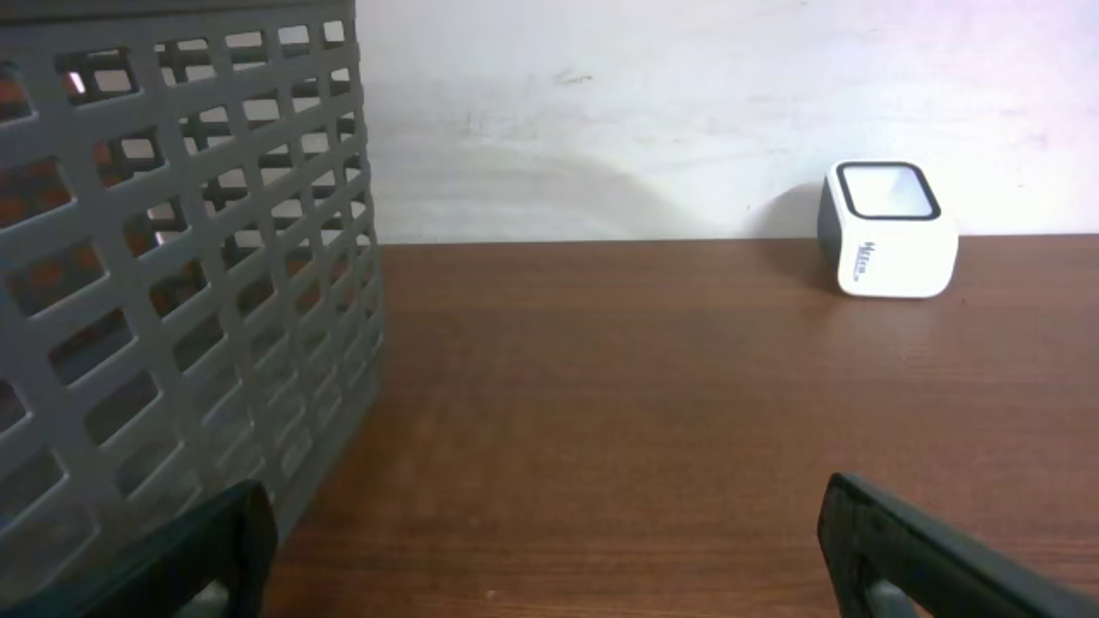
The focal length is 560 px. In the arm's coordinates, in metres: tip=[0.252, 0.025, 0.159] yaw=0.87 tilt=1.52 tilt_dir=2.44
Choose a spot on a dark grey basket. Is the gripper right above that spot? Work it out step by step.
Dark grey basket: at (203, 237)
Spot straight below the gripper: below the image
Offset right in the image ≈ -0.118 m
Offset up in the image ≈ 0.109 m
Image right, in the arm's axes = (cos(yaw), sin(yaw)) = (cos(0.87), sin(0.87)) = (0.645, 0.764)
Image up, in the arm's axes = (-sin(yaw), cos(yaw)) = (-0.764, 0.645)
Move = offset right × image right + offset up × image up = -0.118 × (0.645, 0.764) + 0.109 × (-0.764, 0.645) = (-0.159, -0.020) m
Goal = tip + move = (0.252, 0.025) + (-0.159, -0.020) = (0.093, 0.005) m
Distance to move = √((-0.159)² + (-0.020)²) = 0.160 m
Lined up (within 0.02 m)? 0.160 ≥ 0.02, so no
